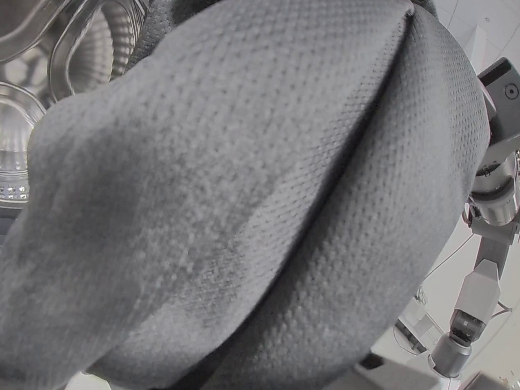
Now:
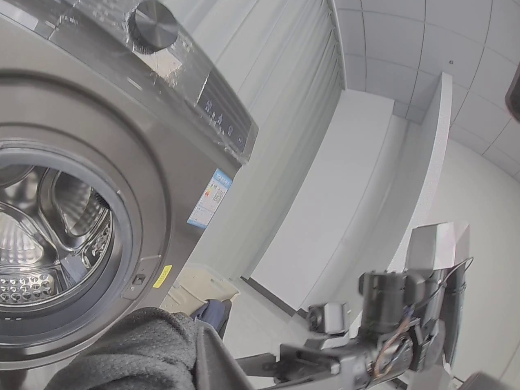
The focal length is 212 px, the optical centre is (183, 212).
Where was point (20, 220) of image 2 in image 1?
[27, 107]
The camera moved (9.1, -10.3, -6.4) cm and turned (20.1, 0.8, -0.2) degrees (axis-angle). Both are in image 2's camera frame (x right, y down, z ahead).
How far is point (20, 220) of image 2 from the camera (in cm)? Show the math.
Same point in image 1: (27, 107)
Lens distortion: too large to triangulate
Estimated depth ≈ 46.1 cm
